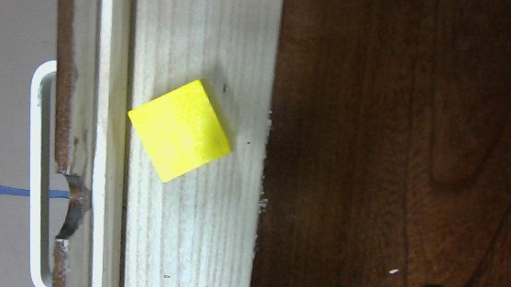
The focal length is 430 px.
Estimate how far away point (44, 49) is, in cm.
42.3
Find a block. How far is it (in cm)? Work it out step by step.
Location: (181, 132)
Edges: (164, 95), (197, 167)
Size in the image = sqrt((197 - 164)^2 + (167 - 95)^2) = 79 px
Actual size: about 5.5 cm
Distance = focal length * actual size / size in the image = 430 * 5.5 / 79 = 29.9 cm
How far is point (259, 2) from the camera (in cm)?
30.8
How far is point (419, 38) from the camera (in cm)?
22.2
